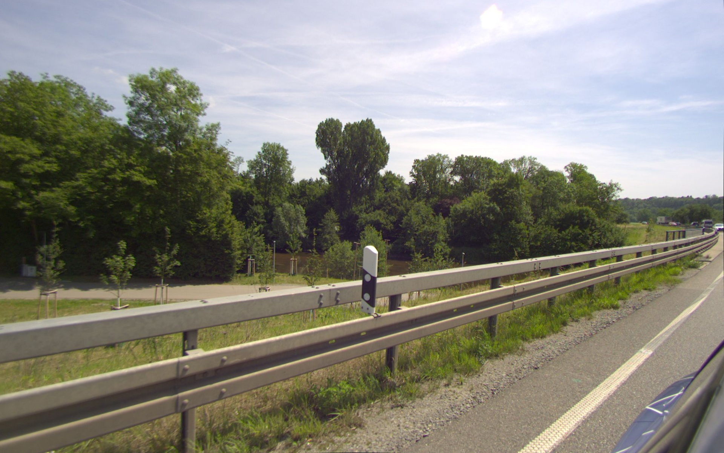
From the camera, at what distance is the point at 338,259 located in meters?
46.1

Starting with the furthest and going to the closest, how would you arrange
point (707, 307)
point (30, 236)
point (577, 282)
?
point (30, 236), point (707, 307), point (577, 282)

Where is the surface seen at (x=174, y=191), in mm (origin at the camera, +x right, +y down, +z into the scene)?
(-16591, -2684, 33911)

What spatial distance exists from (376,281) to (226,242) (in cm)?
1848

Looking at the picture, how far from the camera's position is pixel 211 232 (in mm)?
34433

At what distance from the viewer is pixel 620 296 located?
303 inches

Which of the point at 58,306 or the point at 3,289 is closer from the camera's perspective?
the point at 58,306

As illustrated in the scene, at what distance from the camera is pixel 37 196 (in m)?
29.9

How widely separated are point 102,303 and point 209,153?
14959 millimetres

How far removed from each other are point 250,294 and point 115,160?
57.7 ft

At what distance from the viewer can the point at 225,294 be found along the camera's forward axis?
104 ft

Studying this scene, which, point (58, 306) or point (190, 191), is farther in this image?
point (190, 191)

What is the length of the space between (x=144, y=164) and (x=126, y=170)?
8.03 meters

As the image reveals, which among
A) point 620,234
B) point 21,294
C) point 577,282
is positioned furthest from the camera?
point 620,234

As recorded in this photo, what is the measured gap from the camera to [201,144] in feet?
115

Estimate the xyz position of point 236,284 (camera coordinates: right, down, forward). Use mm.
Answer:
(-11415, 5639, 35439)

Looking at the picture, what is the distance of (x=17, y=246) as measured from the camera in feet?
110

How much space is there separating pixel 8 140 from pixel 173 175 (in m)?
11.8

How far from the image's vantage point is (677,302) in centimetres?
723

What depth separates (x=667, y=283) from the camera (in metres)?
9.74

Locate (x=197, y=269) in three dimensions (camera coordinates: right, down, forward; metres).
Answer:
(-15.10, 4.31, 35.44)

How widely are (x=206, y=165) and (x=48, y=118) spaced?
13564mm

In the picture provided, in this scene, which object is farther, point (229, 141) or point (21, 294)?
point (229, 141)
